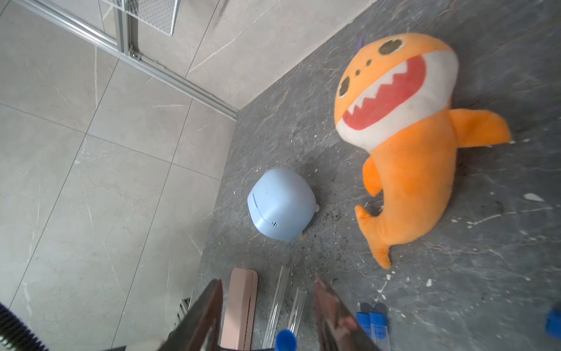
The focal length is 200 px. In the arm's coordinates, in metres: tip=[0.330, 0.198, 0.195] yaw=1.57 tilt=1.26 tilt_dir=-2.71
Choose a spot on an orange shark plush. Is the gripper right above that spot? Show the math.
Orange shark plush: at (396, 118)
Spot straight below the gripper: (422, 303)
Gap right in the picture ~ 0.057 m, ignoring height (the point only appears left of the landing spot because of the viewpoint)
Gap up in the picture ~ 0.131 m
Picture right, in the arm's axes = (cos(yaw), sin(yaw)) = (cos(1.57), sin(1.57)) = (0.001, 1.000)
Picture up, in the arm's axes = (-sin(yaw), cos(yaw)) = (-1.000, 0.001)
Move = gap right * picture right + gap up * picture up = 0.057 * (0.001, 1.000) + 0.131 * (-1.000, 0.001) = (-0.131, 0.057) m
Target = tip + move = (0.330, 0.198) + (-0.131, 0.057) = (0.199, 0.255) m
Distance to move = sqrt((-0.131)**2 + 0.057**2) = 0.143 m
Lined up (within 0.02 m)? 0.143 >= 0.02, so no
